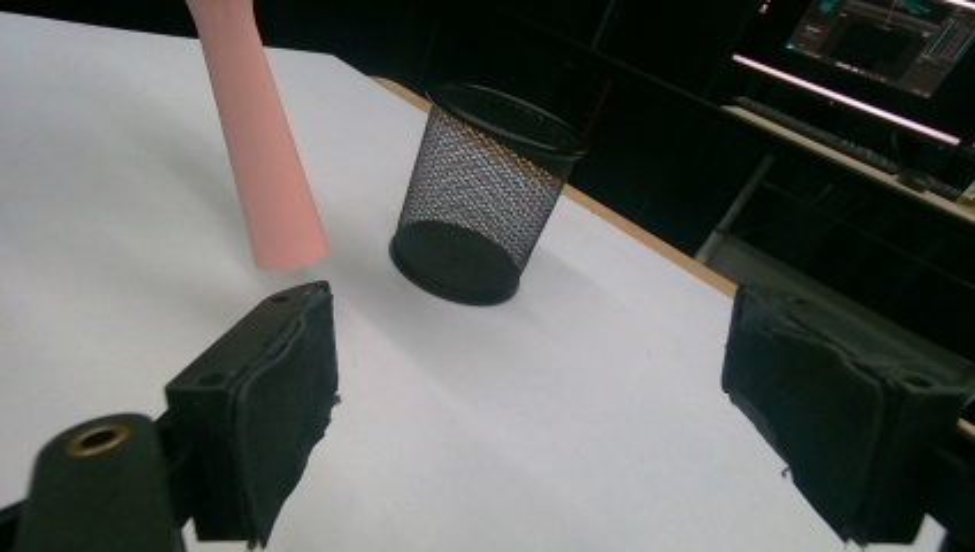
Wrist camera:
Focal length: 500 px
Tell me if the cup seen at <500, 155> would slide into a 0.2 meters opening without touching the sides. (Y/N)
Y.

How far away does the cup seen at <500, 155> sit from the point where this was shot?
0.236 meters.

I'm curious how long the cup seen at <500, 155> is.
0.125 meters.

depth of the pink handle seen at <288, 242>
0.211 meters.

